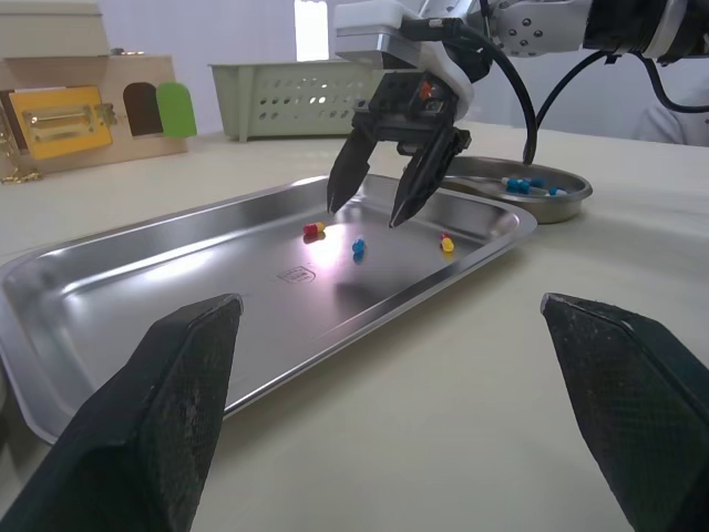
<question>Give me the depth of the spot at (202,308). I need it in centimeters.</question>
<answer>Roughly 8.6cm from the viewpoint.</answer>
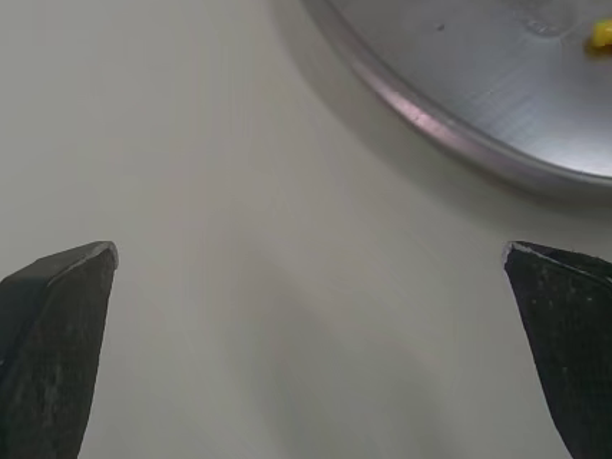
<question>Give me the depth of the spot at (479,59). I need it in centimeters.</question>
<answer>Roughly 18.3cm from the viewpoint.</answer>
